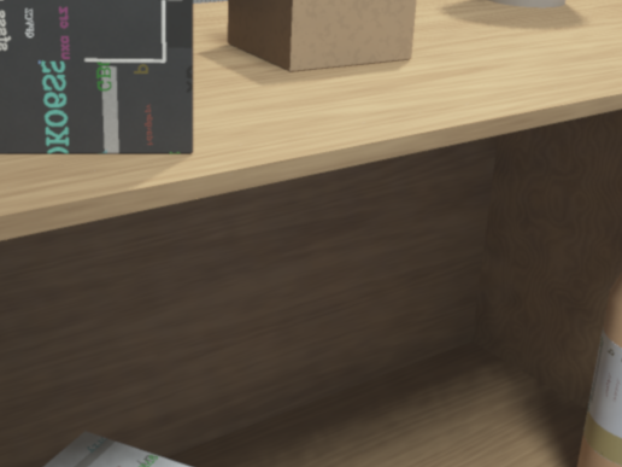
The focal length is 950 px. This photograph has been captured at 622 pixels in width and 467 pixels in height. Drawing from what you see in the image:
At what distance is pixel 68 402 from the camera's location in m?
0.565

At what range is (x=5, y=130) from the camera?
0.280 m

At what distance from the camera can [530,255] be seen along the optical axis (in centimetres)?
71.7

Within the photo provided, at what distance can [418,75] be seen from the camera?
0.398m

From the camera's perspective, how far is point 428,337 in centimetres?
75.2

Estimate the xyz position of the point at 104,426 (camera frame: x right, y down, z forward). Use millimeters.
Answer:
(-127, 119, 588)

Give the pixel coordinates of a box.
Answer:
[321,16]

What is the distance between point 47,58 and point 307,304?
0.404 metres

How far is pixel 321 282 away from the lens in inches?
25.93

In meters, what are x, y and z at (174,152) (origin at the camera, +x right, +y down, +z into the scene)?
(-0.042, -0.025, 0.290)

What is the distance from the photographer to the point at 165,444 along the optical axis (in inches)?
24.55

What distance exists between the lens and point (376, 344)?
71.7cm

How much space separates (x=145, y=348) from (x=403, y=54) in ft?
0.869
